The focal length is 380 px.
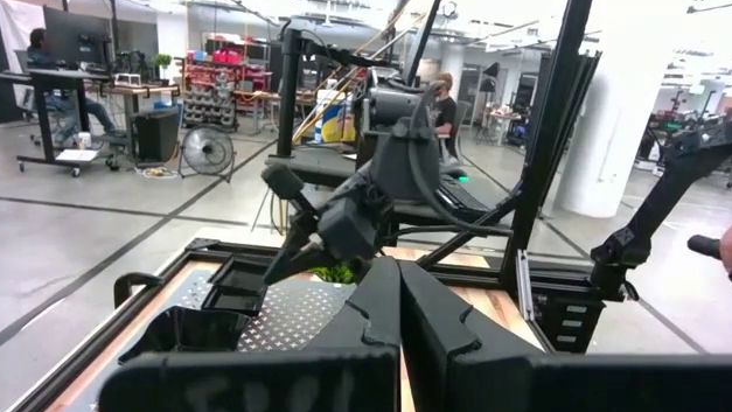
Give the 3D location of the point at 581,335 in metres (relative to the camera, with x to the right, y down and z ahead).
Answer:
(0.459, 0.276, 0.791)

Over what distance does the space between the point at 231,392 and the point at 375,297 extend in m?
0.046

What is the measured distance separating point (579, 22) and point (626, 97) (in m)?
3.661

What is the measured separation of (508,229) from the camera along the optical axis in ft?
2.332

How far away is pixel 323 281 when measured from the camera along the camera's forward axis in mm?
616

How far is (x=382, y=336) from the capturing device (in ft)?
0.206

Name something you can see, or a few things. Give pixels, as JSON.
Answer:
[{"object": "floor fan", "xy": [209, 148]}]

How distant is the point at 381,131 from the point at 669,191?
69.6 centimetres

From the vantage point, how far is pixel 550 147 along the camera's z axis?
67.3 centimetres

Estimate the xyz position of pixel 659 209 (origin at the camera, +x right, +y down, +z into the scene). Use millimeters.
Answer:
(570, 7, 725)

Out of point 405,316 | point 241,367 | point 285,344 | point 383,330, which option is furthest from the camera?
point 285,344

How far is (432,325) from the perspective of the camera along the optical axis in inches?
2.79

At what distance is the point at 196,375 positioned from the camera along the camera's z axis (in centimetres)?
3.6

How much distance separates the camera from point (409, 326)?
0.085 m

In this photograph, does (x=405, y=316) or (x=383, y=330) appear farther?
(x=405, y=316)

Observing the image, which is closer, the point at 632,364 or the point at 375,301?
the point at 632,364

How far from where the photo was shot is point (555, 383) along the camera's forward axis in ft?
0.120
